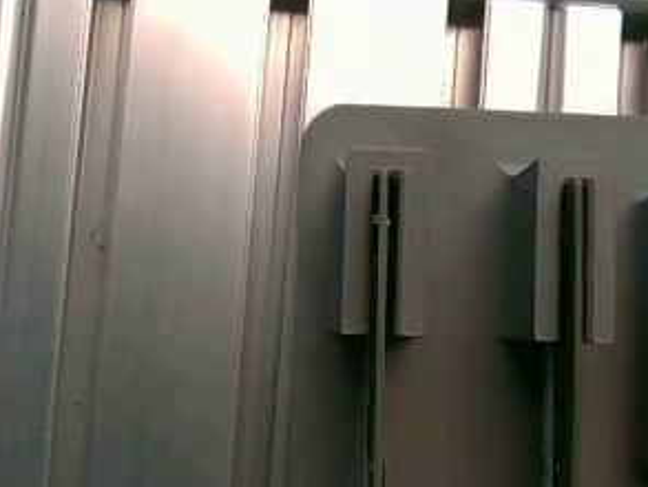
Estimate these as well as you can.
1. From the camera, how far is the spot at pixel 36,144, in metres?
0.197 metres.
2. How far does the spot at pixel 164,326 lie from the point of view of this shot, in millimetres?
191 millimetres.
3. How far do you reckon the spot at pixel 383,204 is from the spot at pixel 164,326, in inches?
2.4 inches.
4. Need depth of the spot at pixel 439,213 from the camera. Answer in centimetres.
18.6 centimetres.
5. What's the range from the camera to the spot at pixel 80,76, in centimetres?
19.9 centimetres.
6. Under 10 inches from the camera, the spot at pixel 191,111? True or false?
True.
